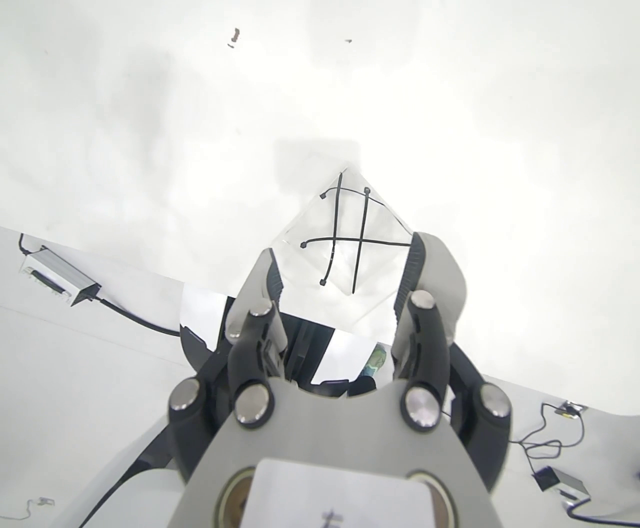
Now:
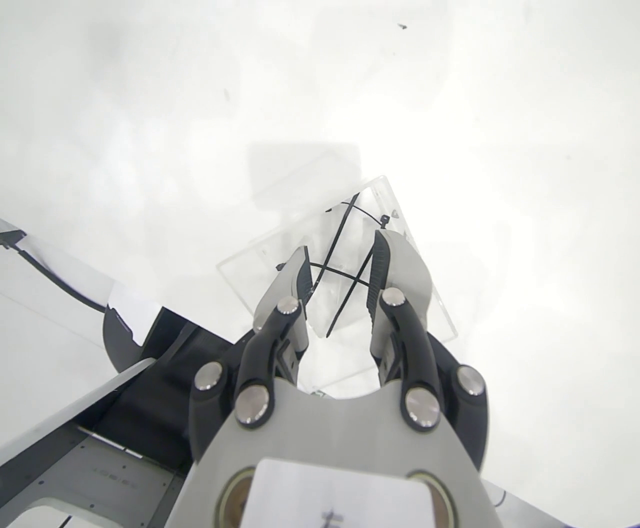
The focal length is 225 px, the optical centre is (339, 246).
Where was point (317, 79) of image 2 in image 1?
[290, 100]
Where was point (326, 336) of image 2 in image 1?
[352, 292]
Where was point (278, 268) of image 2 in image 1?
[301, 246]
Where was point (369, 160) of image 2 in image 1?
[344, 147]
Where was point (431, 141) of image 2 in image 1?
[387, 119]
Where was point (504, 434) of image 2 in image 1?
[524, 343]
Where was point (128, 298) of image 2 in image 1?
[195, 313]
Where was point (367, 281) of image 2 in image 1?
[370, 241]
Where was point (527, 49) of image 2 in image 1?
[441, 23]
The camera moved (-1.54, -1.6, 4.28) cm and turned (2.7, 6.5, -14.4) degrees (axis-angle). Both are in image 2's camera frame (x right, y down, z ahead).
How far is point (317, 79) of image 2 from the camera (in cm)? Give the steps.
Match in image 1: (290, 100)
Lens distortion: small
Corrected for the turn = (290, 100) rotated by (-2.7, -6.5, 14.4) degrees = (301, 101)
Shift in y = 101 − 79 = 22 px
Pixels from centre = 101 − 246 = -145 px
Depth = (focal length × move down − pixels from centre × move ahead) / shift = (225 × (-1.6) − (-145) × 4.28) / 22 = (-360 − (-620.6)) / 22 = 260.6 / 22 = 11.8 cm
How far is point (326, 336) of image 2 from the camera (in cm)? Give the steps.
Match in image 1: (352, 292)
Lens distortion: small
Corrected for the turn = (352, 292) rotated by (-2.7, -6.5, 14.4) degrees = (313, 302)
Shift in y = 302 − 336 = -34 px
Pixels from centre = 302 − 246 = 56 px
Depth = (focal length × move down − pixels from centre × move ahead) / shift = (225 × (-1.6) − 56 × 4.28) / (-34) = (-360 − 239.68) / (-34) = -599.68 / (-34) = 17.6 cm
